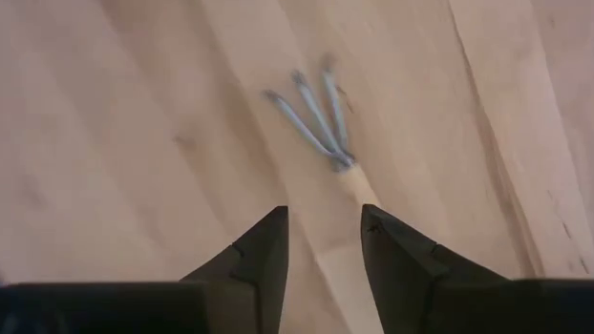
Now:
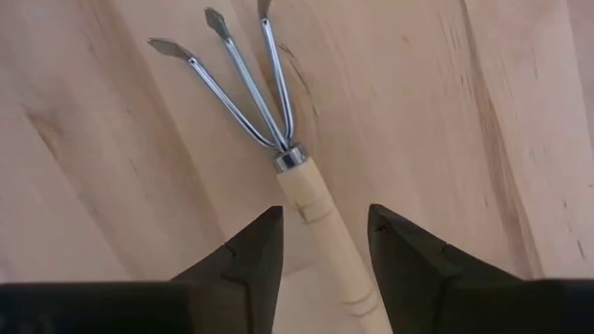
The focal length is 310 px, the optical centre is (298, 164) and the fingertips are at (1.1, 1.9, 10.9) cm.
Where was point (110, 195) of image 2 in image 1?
[222, 189]
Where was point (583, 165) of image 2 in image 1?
[564, 165]
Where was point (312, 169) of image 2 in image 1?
[359, 170]
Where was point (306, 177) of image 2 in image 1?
[354, 175]
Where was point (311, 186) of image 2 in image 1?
[358, 182]
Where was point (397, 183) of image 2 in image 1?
[420, 181]
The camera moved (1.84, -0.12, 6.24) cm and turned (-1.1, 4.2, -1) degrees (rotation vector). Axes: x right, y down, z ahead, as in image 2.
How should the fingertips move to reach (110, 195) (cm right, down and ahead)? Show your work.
Same point in image 1: (222, 189)
Lens distortion: small
Without the rotation = (222, 189) rotated by (1.1, -4.2, 1) degrees = (197, 182)
Shift in x = 197 - 110 = 87 px
Pixels from centre = 197 - 298 = -101 px
Depth = (focal length * move right - pixels from centre * move ahead) / shift = (310 * 1.84 - (-101) * 6.24) / 87 = (570.4 - (-630.24)) / 87 = 1200.64 / 87 = 13.8 cm
Right of the camera = (x - centre x) * depth / focal length = (110 - 298) * 13.8 / 310 = -8.4 cm
Down from the camera = (y - centre y) * depth / focal length = (195 - 164) * 13.8 / 310 = 1.4 cm
From the fingertips = (right, down, depth) - fingertips = (-8.4, 1.4, 13.8) - (1.1, 1.9, 10.9) = (-9.5, -0.5, 2.9) cm
Is that point where the fingertips would close? no
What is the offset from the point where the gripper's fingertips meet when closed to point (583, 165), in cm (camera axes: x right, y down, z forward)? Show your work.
Same point in image 1: (564, 165)
Lens distortion: small
Without the rotation = (564, 165) rotated by (1.1, -4.2, 1) degrees = (527, 163)
Shift in x = 527 - 583 = -56 px
Pixels from centre = 527 - 298 = 229 px
Depth = (focal length * move right - pixels from centre * move ahead) / shift = (310 * 1.84 - 229 * 6.24) / (-56) = (570.4 - 1428.96) / (-56) = -858.56 / (-56) = 15.3 cm
Right of the camera ~ 14.3 cm
Down from the camera ~ 0.0 cm
From the fingertips = (right, down, depth) - fingertips = (14.3, 0.0, 15.3) - (1.1, 1.9, 10.9) = (13.2, -1.9, 4.4) cm
Is that point where the fingertips would close? no
